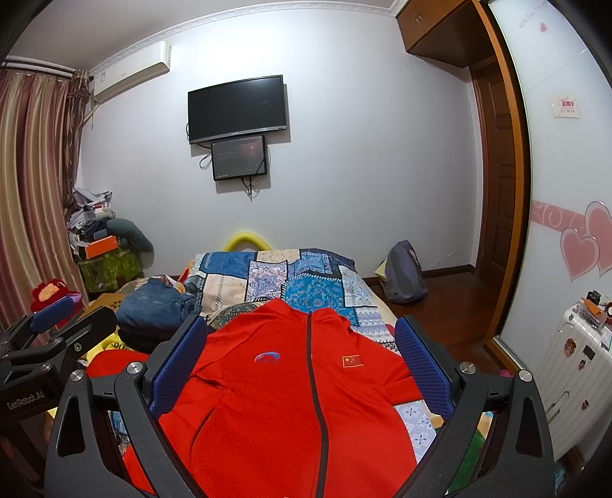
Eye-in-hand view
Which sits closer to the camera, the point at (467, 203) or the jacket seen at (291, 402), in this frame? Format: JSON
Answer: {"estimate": "jacket seen at (291, 402)"}
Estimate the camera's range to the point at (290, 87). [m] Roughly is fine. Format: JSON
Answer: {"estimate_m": 1.4}
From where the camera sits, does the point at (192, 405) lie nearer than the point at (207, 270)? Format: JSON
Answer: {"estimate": true}
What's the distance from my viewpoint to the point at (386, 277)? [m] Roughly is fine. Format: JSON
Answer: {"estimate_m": 1.7}
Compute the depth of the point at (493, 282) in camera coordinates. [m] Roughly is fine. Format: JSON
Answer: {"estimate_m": 1.5}
